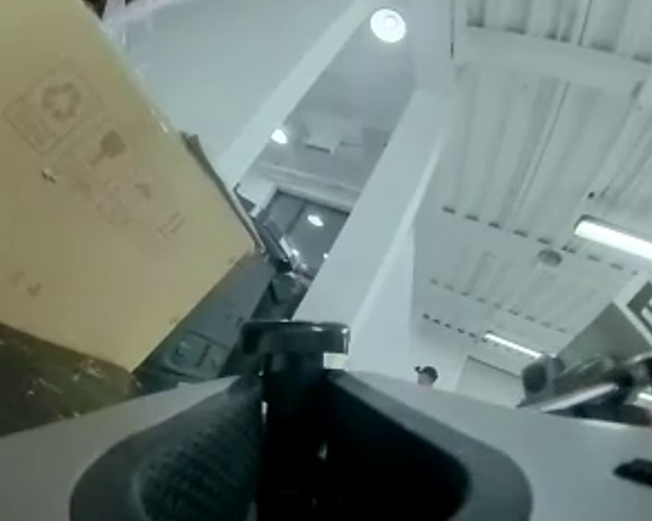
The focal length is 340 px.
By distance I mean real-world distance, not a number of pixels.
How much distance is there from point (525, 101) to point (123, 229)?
92.56 inches

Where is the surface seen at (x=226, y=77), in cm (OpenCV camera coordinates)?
(-27.9, -52.2, 84.5)

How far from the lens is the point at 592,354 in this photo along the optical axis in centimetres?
16.2

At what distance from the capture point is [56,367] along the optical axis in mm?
256

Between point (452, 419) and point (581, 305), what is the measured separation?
4.510 meters

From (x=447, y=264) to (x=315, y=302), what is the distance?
3187mm

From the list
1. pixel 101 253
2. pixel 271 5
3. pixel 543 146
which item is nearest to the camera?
pixel 101 253

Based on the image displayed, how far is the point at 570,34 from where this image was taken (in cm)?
134.3

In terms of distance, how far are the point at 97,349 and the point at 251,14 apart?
1217 mm

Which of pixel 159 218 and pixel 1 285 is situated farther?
pixel 159 218

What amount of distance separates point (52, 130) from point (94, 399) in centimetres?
24.1

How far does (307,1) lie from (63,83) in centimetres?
111.2

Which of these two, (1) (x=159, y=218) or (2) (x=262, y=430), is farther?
(1) (x=159, y=218)

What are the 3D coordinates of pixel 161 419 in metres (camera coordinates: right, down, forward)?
(-0.040, 0.041, 0.075)

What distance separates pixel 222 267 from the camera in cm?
48.6

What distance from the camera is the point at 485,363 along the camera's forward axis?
5.107 m

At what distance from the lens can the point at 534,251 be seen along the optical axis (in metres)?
3.090

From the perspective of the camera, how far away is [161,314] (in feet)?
1.412

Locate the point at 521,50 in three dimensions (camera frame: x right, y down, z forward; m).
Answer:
(1.067, -1.070, 1.463)

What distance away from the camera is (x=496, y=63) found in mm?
1553

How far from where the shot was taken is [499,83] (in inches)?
72.31

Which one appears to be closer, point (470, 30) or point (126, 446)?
point (126, 446)

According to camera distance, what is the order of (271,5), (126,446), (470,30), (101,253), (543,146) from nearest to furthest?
1. (126,446)
2. (101,253)
3. (271,5)
4. (470,30)
5. (543,146)
